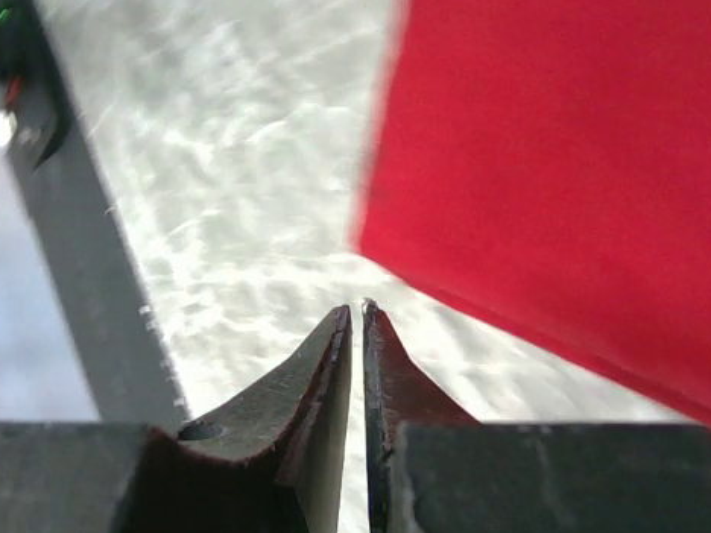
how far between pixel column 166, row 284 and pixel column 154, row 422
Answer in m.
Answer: 0.099 m
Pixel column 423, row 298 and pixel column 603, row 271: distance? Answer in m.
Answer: 0.086 m
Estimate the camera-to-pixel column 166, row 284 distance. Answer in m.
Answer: 0.373 m
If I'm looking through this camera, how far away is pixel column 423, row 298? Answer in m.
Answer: 0.238 m
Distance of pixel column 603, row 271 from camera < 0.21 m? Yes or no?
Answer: yes
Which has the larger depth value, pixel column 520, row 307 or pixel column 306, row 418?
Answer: pixel column 520, row 307
